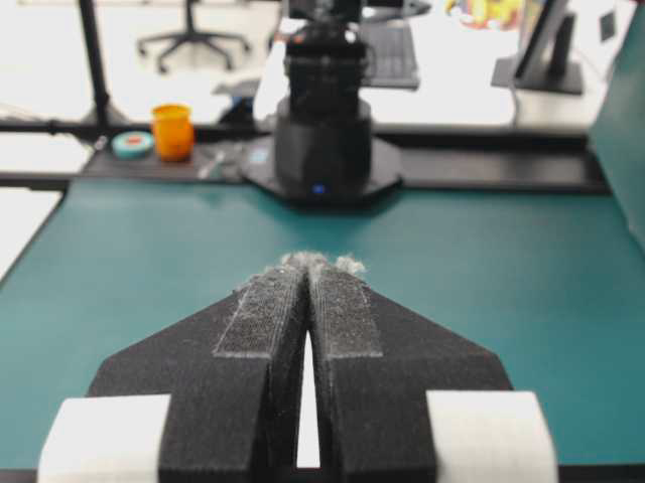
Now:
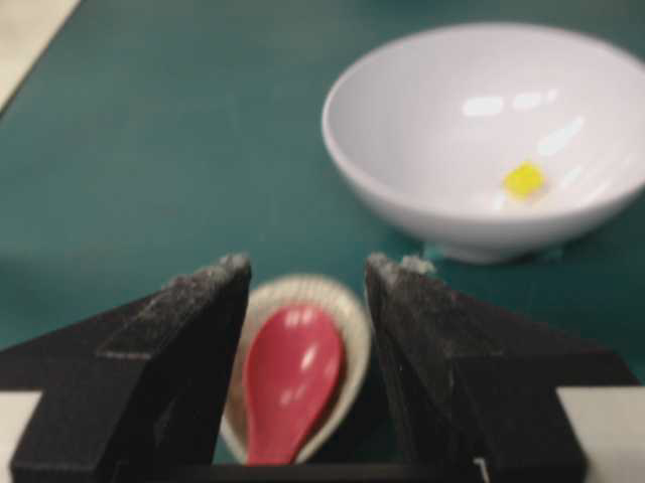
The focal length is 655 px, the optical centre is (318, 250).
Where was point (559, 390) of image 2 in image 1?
on the gripper
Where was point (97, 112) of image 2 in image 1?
[47, 340]
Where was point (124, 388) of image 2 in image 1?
on the gripper
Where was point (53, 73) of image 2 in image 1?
[13, 296]
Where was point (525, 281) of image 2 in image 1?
out of view
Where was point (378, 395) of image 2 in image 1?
out of view
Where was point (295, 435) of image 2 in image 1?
out of view
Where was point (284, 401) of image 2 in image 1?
out of view
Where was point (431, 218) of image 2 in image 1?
out of view
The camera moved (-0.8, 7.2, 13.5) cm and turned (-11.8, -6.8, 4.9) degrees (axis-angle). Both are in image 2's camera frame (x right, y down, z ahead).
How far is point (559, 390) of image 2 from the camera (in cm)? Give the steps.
Match in image 1: it moves with the camera, so can't triangulate
Estimated depth ≈ 8.1 cm
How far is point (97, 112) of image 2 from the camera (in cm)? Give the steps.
Match in image 1: (47, 340)
Lens distortion: small
With the camera's turn undone = (47, 340) rotated by (11.8, 6.8, -4.9) degrees = (139, 222)
Disparity in y = 222 − 112 = 110 px
Pixels from centre = 222 − 250 = -28 px
Depth = (focal length × move down − pixels from centre × move ahead) ÷ disparity = (655 × 7.2 − (-28) × 13.5) ÷ 110 = (4716 − (-378)) ÷ 110 = 5094 ÷ 110 = 46.3 cm
